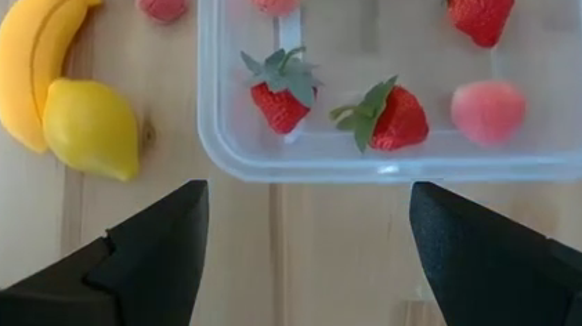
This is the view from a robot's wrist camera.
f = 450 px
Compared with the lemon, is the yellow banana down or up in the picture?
up
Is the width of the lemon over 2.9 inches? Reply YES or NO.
NO
